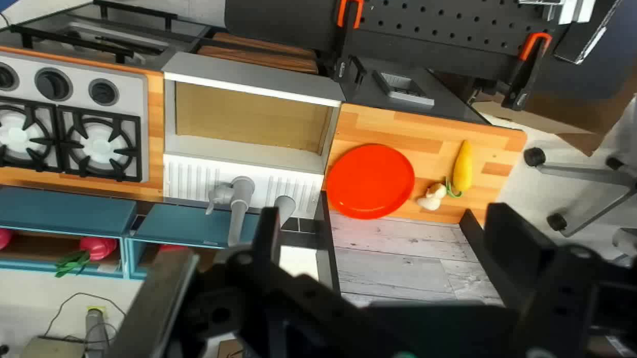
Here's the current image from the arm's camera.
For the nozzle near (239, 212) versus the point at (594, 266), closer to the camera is the point at (594, 266).
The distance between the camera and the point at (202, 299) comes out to 109 mm.
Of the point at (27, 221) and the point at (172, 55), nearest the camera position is the point at (27, 221).
